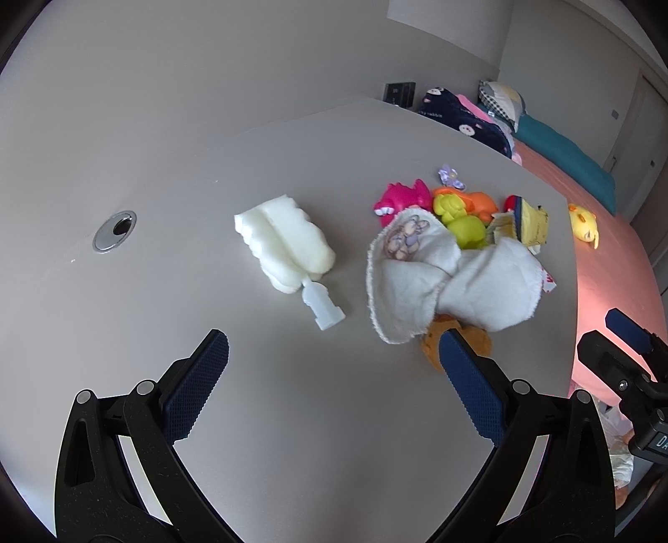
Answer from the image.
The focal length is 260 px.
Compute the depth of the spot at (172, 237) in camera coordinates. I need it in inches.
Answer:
I'd say 8.2 in.
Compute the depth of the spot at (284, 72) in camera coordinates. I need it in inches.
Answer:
I'd say 12.1 in.
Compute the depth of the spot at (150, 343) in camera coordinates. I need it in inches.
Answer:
I'd say 5.8 in.
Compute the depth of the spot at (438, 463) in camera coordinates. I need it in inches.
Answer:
I'd say 4.6 in.
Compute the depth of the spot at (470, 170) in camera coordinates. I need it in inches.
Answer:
I'd say 13.3 in.
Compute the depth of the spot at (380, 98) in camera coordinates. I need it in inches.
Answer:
I'd say 21.2 in.
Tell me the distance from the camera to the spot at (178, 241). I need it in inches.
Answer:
It's roughly 8.1 in from the lens.
